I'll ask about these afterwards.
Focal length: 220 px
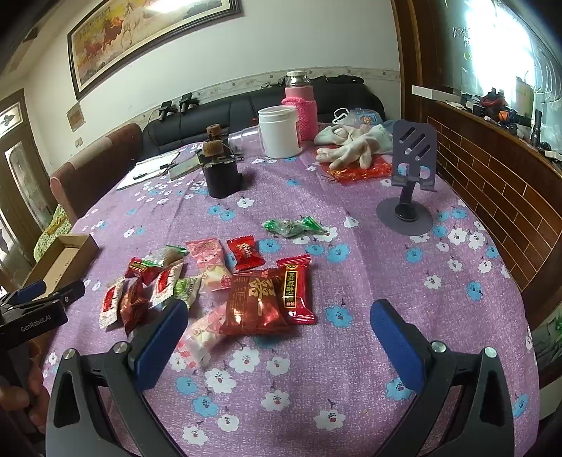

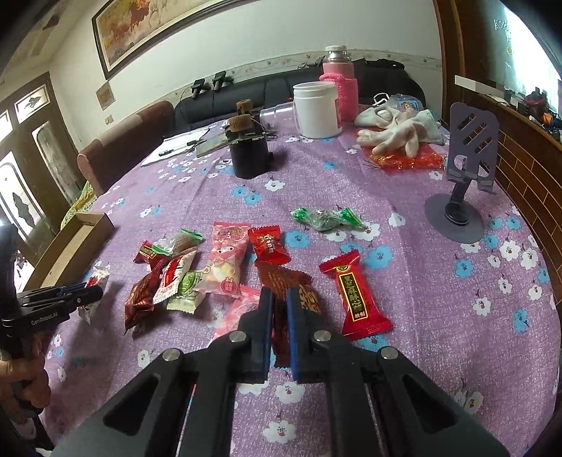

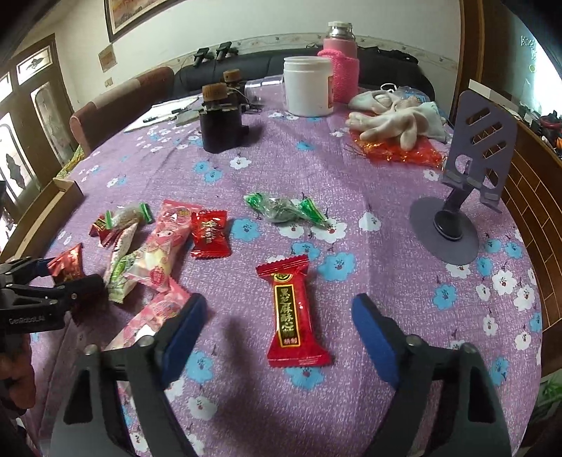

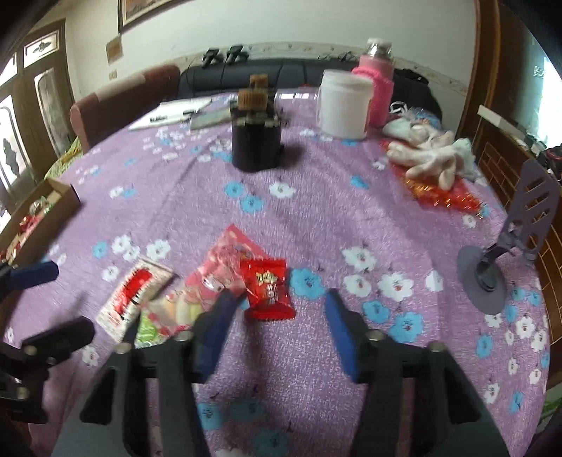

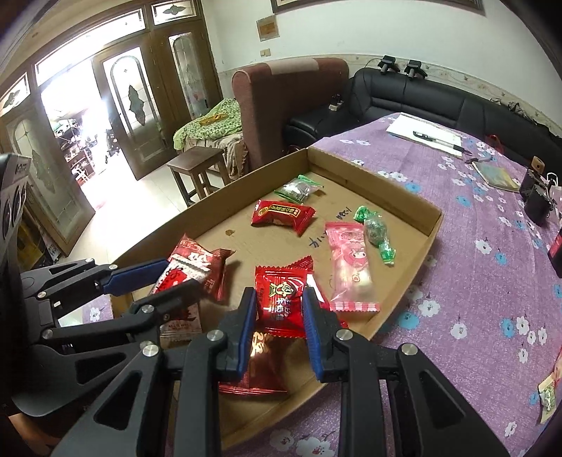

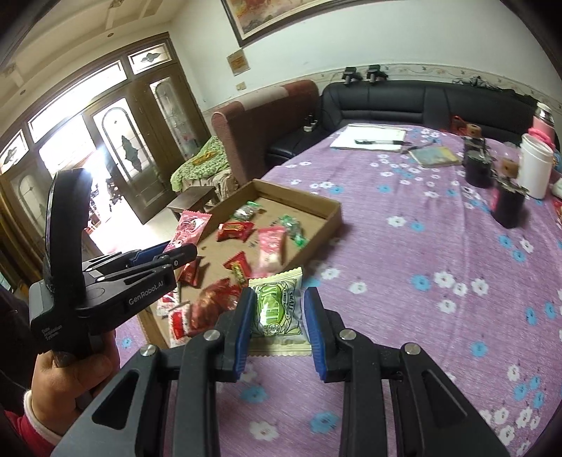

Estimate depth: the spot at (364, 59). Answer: 112.9cm
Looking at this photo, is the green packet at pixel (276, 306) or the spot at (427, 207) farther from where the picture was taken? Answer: the spot at (427, 207)
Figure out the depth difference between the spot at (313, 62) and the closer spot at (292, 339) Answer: 131.4cm
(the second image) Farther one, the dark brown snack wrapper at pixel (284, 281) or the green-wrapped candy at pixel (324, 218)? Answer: the green-wrapped candy
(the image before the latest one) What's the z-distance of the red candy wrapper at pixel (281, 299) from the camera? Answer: 11.6cm
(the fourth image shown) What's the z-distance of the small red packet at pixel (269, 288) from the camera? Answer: 13.0cm
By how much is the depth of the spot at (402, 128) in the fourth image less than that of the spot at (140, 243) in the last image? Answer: 194.9cm
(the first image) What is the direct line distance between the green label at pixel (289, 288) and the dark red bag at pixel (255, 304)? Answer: 3.6cm
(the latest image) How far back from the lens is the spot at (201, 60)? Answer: 209.3cm
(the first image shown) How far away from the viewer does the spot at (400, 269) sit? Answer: 19.5cm
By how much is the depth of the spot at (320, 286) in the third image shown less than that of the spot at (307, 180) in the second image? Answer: 13.4cm
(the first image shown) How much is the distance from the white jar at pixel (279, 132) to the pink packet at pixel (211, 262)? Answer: 30.5cm
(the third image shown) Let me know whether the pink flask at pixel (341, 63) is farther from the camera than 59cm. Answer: no
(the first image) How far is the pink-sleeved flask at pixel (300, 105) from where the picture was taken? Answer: 43.1cm
